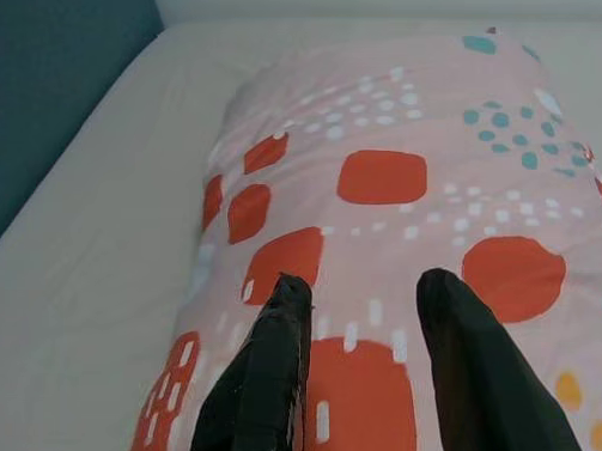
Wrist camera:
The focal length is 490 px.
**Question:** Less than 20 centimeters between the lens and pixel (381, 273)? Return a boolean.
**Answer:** False

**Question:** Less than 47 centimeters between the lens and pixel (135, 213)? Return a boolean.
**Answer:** False

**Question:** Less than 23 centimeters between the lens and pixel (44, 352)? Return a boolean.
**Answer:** False

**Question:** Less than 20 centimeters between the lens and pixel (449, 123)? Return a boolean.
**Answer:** False

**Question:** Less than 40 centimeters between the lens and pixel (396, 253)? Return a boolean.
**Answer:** True

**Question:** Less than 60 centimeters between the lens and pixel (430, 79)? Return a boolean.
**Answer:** True

